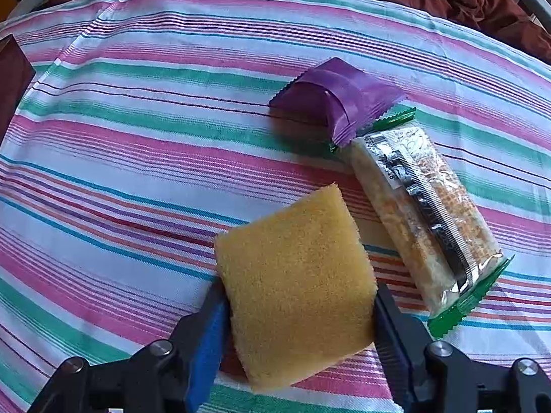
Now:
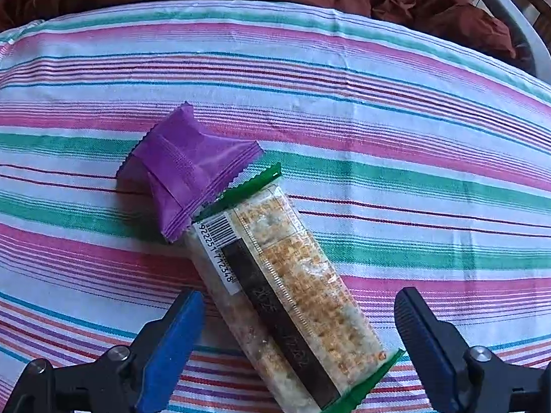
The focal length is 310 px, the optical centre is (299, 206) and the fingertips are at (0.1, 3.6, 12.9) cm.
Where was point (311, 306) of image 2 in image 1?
[451, 205]
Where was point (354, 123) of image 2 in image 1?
[457, 96]
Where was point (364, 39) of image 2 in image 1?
[455, 38]
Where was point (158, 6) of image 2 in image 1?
out of view
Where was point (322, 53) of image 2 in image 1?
[426, 43]
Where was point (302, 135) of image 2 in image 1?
[421, 98]
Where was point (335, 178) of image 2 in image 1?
[448, 131]
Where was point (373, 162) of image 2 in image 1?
[474, 125]
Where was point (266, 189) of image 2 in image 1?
[409, 123]
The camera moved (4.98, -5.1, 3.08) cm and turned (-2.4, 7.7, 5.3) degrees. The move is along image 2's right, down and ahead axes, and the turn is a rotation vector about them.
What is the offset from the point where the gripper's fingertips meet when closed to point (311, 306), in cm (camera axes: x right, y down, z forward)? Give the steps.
Same point in image 1: (451, 205)
Lens distortion: noticeable, but triangulation still works here
Corrected for the turn = (451, 205) rotated by (2.4, -7.7, -5.3) degrees = (401, 181)
Parallax in y = 181 - 306 = -125 px
Pixels from centre = 181 - 206 = -25 px
Depth = (focal length · move down - pixels from centre · move ahead) / parallax = (310 · (-5.1) - (-25) · 3.08) / (-125) = (-1581 - (-77)) / (-125) = -1504 / (-125) = 12.0 cm
Right of the camera = (x - centre x) · depth / focal length = (311 - 299) · 12.0 / 310 = 0.5 cm
Down from the camera = (y - centre y) · depth / focal length = (306 - 206) · 12.0 / 310 = 3.9 cm
From the fingertips = (right, down, depth) - fingertips = (0.5, 3.9, 12.0) - (0.1, 3.6, 12.9) = (0.4, 0.3, -0.9) cm
Between the fingers? yes
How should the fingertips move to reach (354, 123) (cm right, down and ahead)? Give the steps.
Same point in image 1: (457, 96)
Lens distortion: too large to triangulate
Estimated depth ≈ 18.1 cm
Right of the camera ≈ 3.3 cm
Down from the camera ≈ -5.0 cm
From the fingertips = (right, down, depth) - fingertips = (3.3, -5.0, 18.1) - (0.1, 3.6, 12.9) = (3.2, -8.6, 5.2) cm
Between the fingers? no
